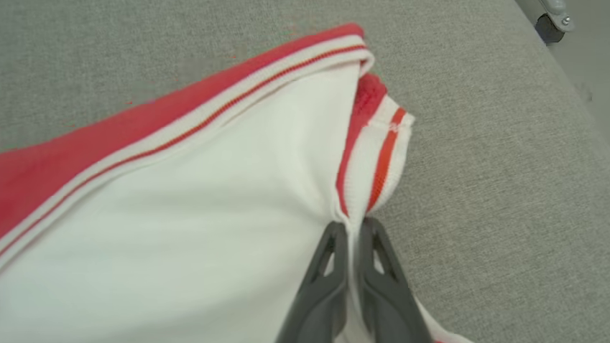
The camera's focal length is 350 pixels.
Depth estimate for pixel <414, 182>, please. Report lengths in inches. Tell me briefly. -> Pixel <414, 182> appears at a camera distance of 7.3 inches.
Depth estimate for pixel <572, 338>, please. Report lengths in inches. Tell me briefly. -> Pixel <572, 338> appears at a camera distance of 6.2 inches.
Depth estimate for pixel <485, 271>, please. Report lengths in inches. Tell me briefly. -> Pixel <485, 271> appears at a camera distance of 6.6 inches.
